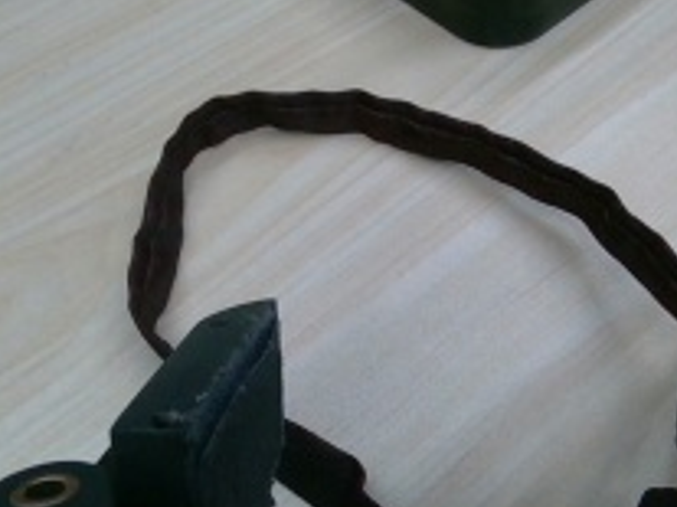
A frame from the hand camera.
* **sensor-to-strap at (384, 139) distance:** 20.0cm.
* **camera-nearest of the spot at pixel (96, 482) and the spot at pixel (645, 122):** The spot at pixel (96, 482).
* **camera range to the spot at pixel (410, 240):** 18.2cm.
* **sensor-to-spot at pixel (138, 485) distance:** 7.1cm.
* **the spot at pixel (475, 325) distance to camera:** 16.6cm.
